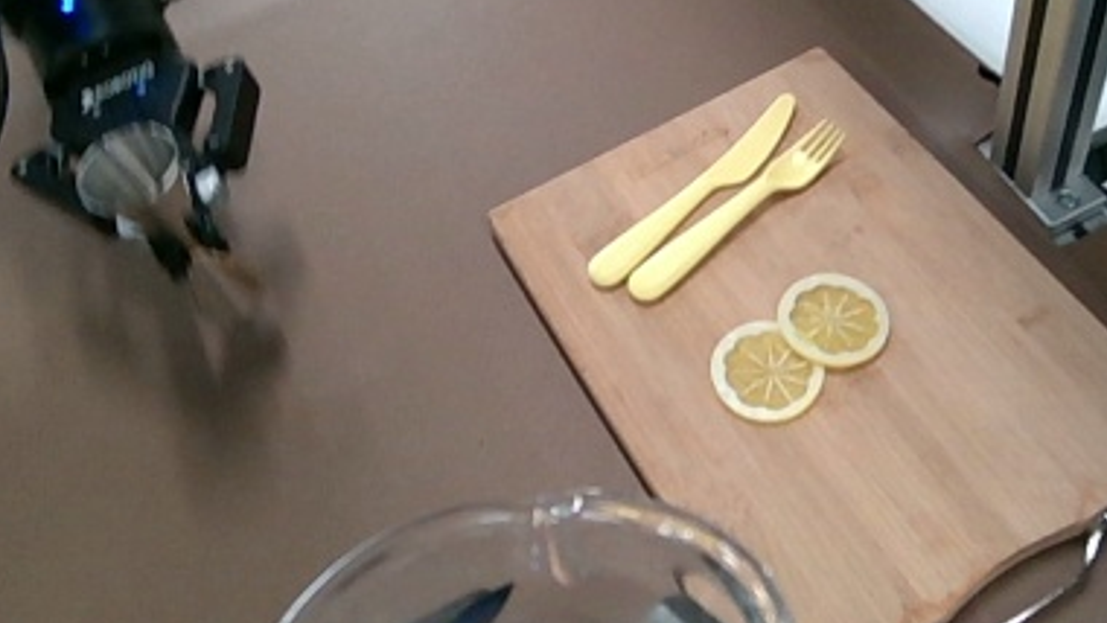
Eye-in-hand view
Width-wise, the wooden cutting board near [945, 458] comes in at 0.239 m.
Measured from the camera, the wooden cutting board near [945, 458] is 0.544 m away.
